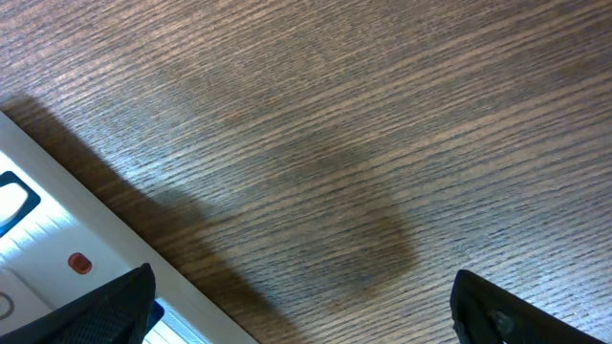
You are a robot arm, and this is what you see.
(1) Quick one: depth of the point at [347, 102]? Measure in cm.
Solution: 11.0 cm
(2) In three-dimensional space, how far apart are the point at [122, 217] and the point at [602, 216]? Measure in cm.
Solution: 17.3 cm
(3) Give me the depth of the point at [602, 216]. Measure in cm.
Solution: 10.7 cm
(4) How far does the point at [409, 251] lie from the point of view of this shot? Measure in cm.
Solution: 11.1 cm
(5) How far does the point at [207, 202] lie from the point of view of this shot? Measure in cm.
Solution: 11.5 cm
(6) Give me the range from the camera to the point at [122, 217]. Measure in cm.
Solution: 11.7 cm
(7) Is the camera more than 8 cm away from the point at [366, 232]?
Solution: Yep
